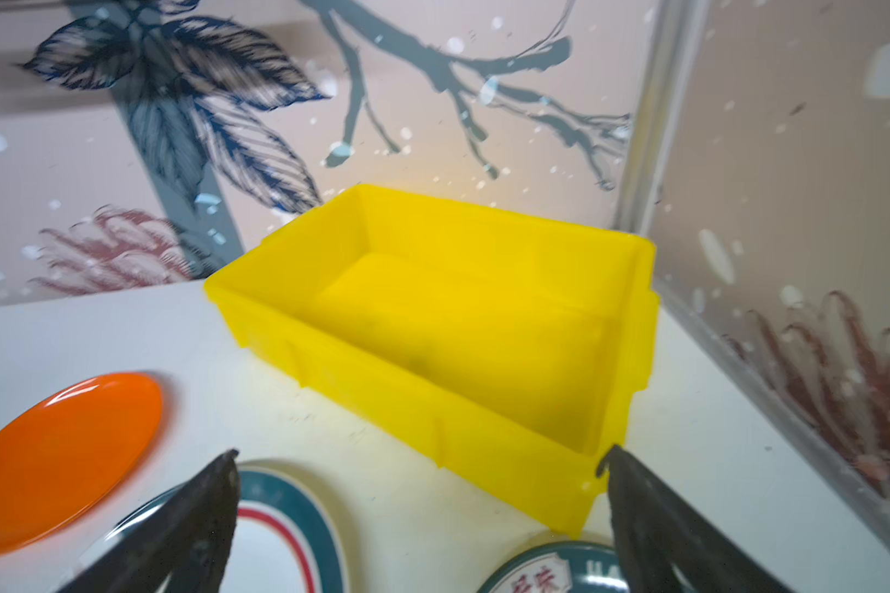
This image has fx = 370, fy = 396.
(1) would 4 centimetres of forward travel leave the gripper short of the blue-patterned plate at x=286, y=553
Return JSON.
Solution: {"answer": true}
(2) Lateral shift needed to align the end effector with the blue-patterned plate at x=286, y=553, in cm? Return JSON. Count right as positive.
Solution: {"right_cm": -9.8}
